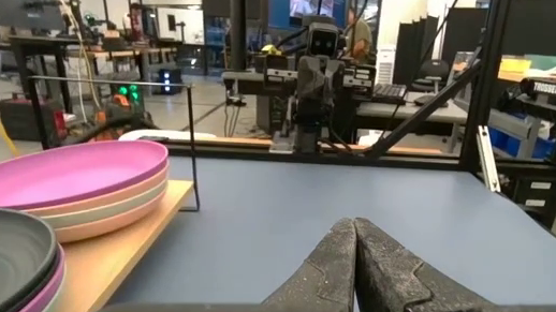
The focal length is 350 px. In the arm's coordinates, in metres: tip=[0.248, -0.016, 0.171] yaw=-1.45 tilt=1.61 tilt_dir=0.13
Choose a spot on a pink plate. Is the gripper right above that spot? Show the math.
Pink plate: pixel (58, 176)
Spot straight below the gripper: below the picture
Gap right in the picture ≈ -0.325 m
Gap up in the picture ≈ 0.293 m
Picture right, in the arm's axes = (cos(yaw), sin(yaw)) = (cos(-1.45), sin(-1.45)) = (0.121, -0.993)
Picture up, in the arm's axes = (-sin(yaw), cos(yaw)) = (0.993, 0.121)
Move = gap right · picture right + gap up · picture up = -0.325 · (0.121, -0.993) + 0.293 · (0.993, 0.121) = (0.252, 0.358) m
Goal = tip + move = (0.248, -0.016) + (0.252, 0.358) = (0.500, 0.342) m
Distance to move = √(0.252² + 0.358²) = 0.438 m
Lined up (within 0.02 m)? 0.438 ≥ 0.02, so no
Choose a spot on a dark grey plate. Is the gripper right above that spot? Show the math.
Dark grey plate: pixel (15, 238)
Spot straight below the gripper: below the picture
Gap right in the picture ≈ -0.224 m
Gap up in the picture ≈ 0.118 m
Picture right, in the arm's axes = (cos(yaw), sin(yaw)) = (cos(-1.45), sin(-1.45)) = (0.121, -0.993)
Picture up, in the arm's axes = (-sin(yaw), cos(yaw)) = (0.993, 0.121)
Move = gap right · picture right + gap up · picture up = -0.224 · (0.121, -0.993) + 0.118 · (0.993, 0.121) = (0.090, 0.237) m
Goal = tip + move = (0.248, -0.016) + (0.090, 0.237) = (0.338, 0.221) m
Distance to move = √(0.090² + 0.237²) = 0.254 m
Lined up (within 0.02 m)? 0.254 ≥ 0.02, so no
